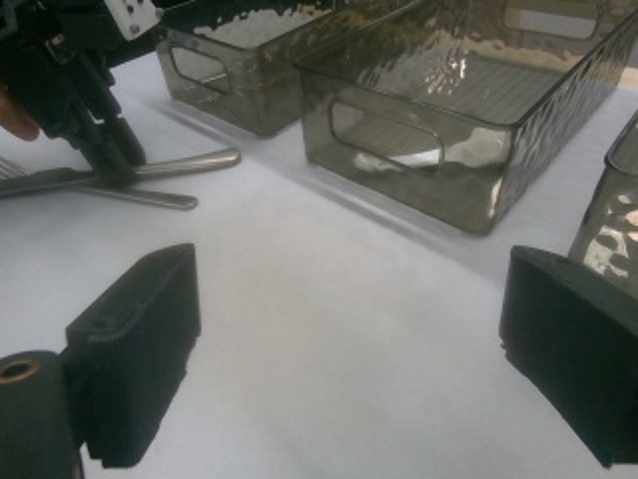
> Taking 40 cm as the threshold, is the spot at pixel (475,442) beyond it from the camera? Yes or no?
no
> Taking 50 cm as the threshold, is the spot at pixel (511,120) beyond it from the camera? Yes or no?
no
> Taking 10 cm as the threshold, is the spot at pixel (76,338) beyond it from the camera? Yes or no?
no
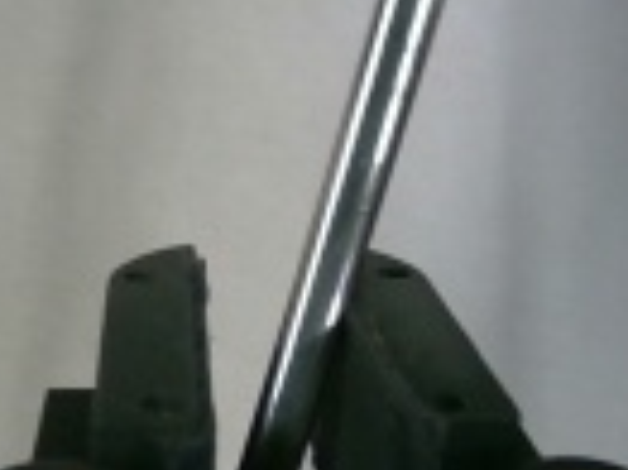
> Taking 43 cm as the threshold, is the spot at pixel (592,213) beyond it from the camera? Yes or no?
no
> Taking 10 cm as the threshold, is the spot at pixel (11,64) beyond it from the camera? Yes or no?
yes
> Taking 14 cm as the threshold, is the spot at pixel (251,21) beyond it from the camera? Yes or no?
yes
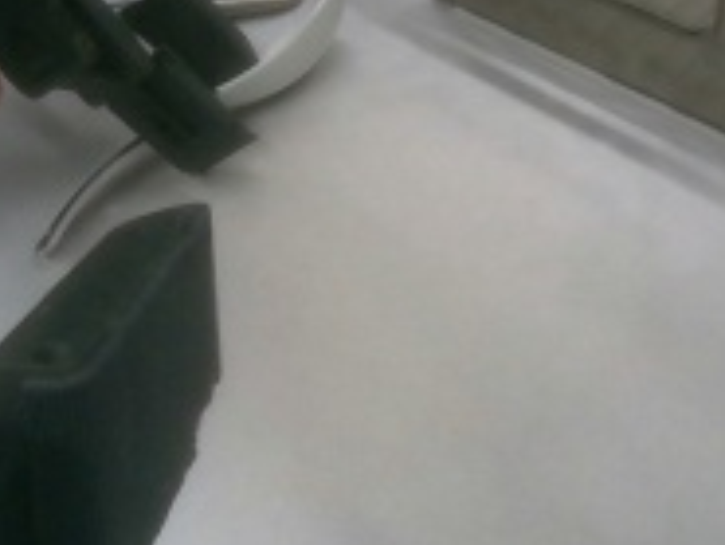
> Taking 50 cm as the threshold, is the spot at pixel (581,49) beyond it from the camera? Yes or no?
no
> Taking 10 cm as the threshold, is the spot at pixel (131,343) beyond it from the camera? Yes or no?
no
> Taking 40 cm as the threshold, is the spot at pixel (303,397) beyond it from the camera? Yes or no?
no
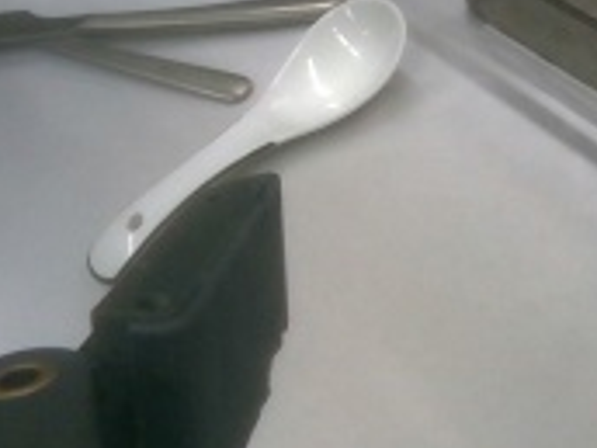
> Taking 16 cm as the threshold, is the spot at pixel (64,50) beyond it from the camera? Yes or no?
yes
> Taking 30 cm as the threshold, is the spot at pixel (574,439) beyond it from the camera? Yes or no?
no
> Taking 10 cm as the threshold, is the spot at pixel (591,394) beyond it from the camera? Yes or no?
yes
